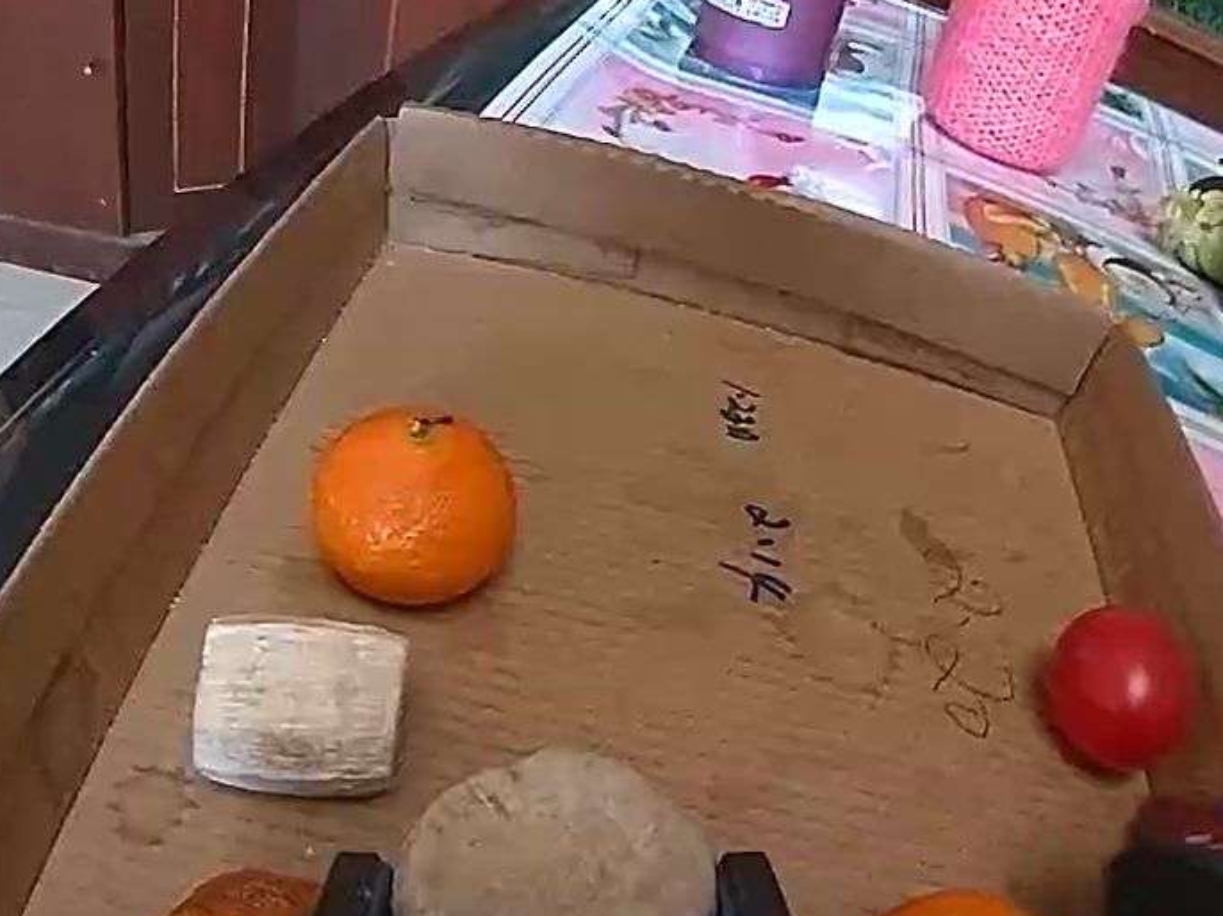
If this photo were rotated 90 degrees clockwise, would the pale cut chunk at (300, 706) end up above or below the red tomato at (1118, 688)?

Above.

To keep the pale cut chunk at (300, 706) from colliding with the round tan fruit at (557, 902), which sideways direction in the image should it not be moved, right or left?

Right.

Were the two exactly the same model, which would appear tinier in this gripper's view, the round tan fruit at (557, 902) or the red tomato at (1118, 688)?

The red tomato.

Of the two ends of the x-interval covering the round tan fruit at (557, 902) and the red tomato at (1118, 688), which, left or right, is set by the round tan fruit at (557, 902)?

Left.

